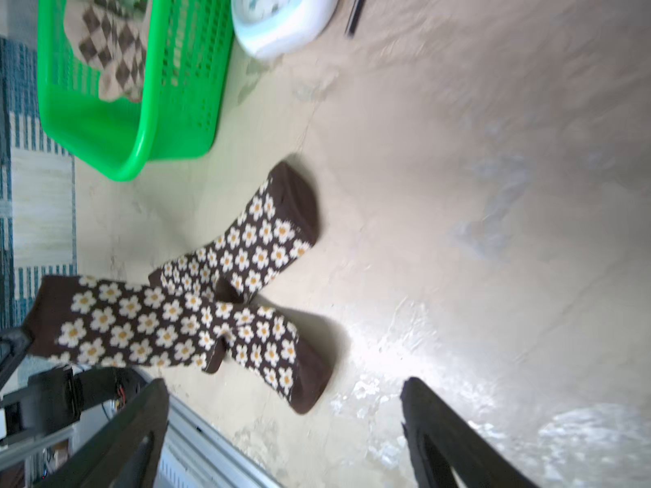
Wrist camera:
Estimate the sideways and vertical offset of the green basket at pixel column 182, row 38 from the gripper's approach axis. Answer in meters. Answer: 0.093 m to the left and 0.130 m up.
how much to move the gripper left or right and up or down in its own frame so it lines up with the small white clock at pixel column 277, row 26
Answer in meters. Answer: 0.008 m to the left and 0.133 m up.
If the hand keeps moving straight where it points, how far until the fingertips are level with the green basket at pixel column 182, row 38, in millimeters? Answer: 227 mm.
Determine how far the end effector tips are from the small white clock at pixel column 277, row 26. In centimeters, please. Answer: 24.2 cm.
